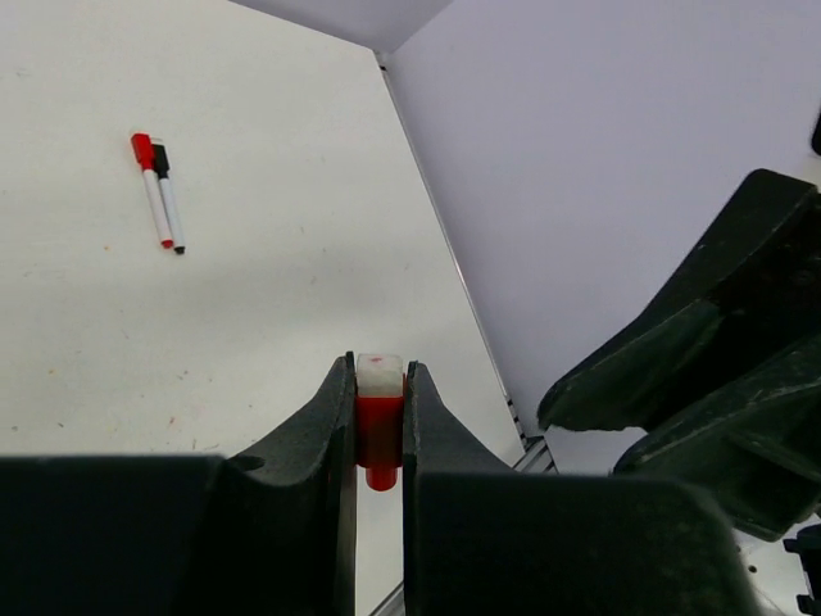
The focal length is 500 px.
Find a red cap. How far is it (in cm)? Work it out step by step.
Position in the image: (141, 141)
Edge pixels: (138, 134), (149, 168)
Size in pixels = √((149 - 138)² + (168 - 134)²) = 36 px
True size ≈ 3.2 cm
Depth = focal length × true size / size in pixels = 500 × 3.2 / 36 = 44.4 cm
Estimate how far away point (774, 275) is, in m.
0.171
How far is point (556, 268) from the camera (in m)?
0.776
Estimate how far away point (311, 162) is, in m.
0.627
